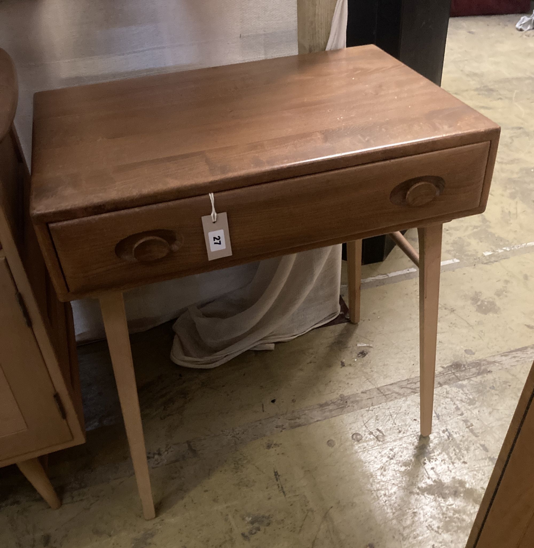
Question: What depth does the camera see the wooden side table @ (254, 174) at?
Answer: Around 109.1 centimeters.

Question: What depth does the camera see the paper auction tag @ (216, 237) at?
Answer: Around 112.0 centimeters.

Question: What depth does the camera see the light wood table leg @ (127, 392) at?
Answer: Around 126.9 centimeters.

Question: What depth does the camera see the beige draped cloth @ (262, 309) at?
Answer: Around 174.8 centimeters.

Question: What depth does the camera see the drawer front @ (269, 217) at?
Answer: Around 113.5 centimeters.

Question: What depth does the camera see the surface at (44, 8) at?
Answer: Around 143.7 centimeters.

